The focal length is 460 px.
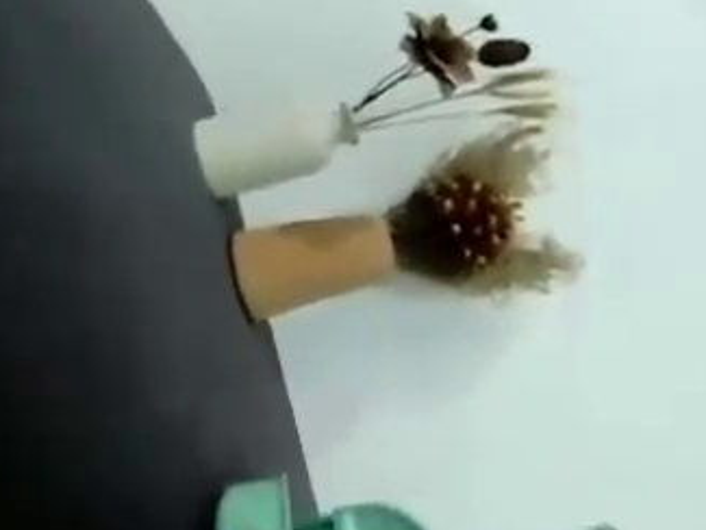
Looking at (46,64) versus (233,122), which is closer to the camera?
(46,64)

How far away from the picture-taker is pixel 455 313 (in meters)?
0.551

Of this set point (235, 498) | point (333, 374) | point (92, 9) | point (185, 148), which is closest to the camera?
point (235, 498)

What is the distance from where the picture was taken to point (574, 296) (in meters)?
0.560

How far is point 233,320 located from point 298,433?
0.858ft

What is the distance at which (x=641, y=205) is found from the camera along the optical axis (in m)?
0.570

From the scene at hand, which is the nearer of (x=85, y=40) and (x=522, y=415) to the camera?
(x=85, y=40)

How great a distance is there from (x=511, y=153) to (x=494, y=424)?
0.335 m

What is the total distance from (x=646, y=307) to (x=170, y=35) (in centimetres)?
67.7

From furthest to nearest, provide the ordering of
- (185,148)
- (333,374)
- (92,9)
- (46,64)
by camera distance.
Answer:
(333,374)
(185,148)
(92,9)
(46,64)

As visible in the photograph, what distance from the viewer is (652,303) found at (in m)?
0.568

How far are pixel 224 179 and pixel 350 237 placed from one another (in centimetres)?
11.9

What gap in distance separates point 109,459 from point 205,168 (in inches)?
11.45

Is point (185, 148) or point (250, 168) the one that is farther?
point (250, 168)

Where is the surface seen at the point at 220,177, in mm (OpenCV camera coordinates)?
(-108, -76, 368)

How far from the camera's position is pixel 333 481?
53.8 cm

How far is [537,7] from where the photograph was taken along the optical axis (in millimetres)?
568

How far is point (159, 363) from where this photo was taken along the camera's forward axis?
169 millimetres

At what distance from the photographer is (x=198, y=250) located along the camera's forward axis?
284mm

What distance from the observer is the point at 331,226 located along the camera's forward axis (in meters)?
0.401

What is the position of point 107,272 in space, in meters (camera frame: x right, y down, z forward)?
(-0.086, 0.001, 0.144)

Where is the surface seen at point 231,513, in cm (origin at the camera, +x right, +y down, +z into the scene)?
(-4.4, 9.4, 15.0)

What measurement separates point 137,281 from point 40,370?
0.083 metres
